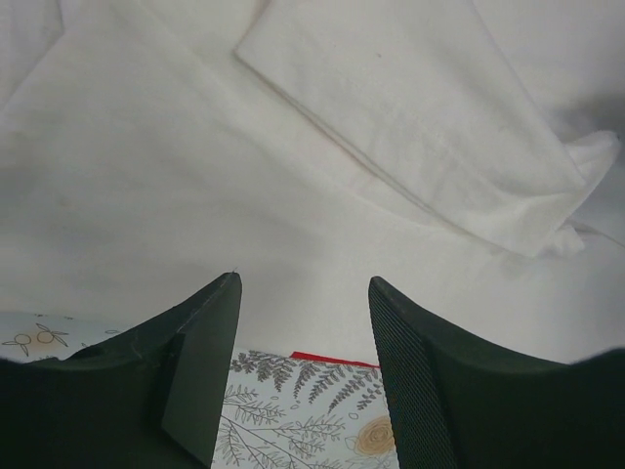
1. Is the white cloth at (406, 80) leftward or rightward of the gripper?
right
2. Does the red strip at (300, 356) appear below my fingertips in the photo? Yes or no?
Yes.
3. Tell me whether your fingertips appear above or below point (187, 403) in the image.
Above.
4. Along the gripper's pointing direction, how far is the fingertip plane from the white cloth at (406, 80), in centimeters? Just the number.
8.5
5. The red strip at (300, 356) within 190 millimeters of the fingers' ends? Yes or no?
Yes.
